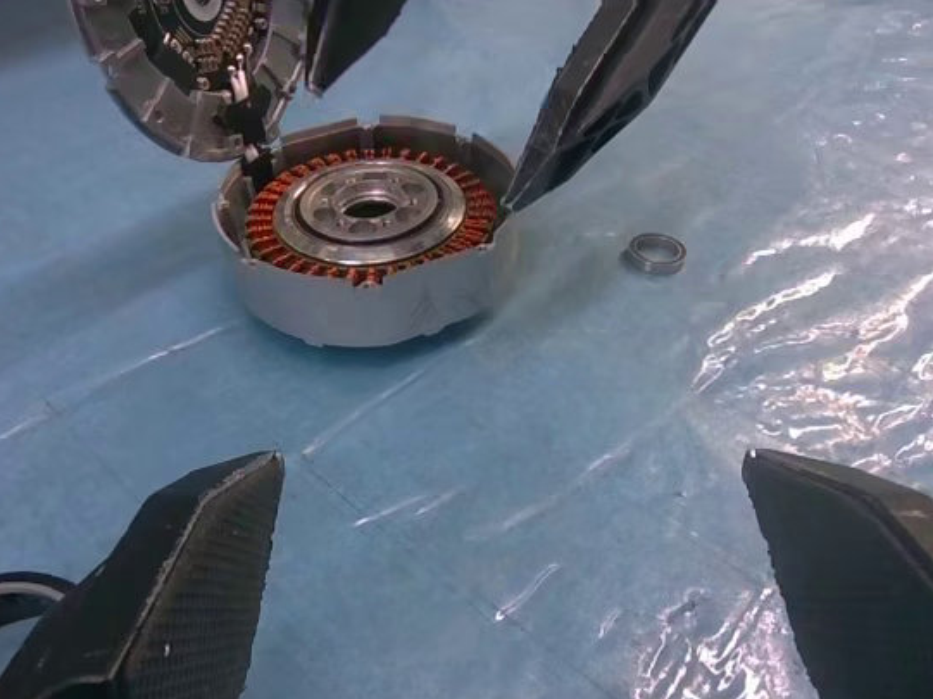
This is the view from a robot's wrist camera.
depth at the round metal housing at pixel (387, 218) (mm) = 203
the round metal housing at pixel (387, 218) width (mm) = 85
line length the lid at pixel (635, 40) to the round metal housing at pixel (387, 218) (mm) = 83
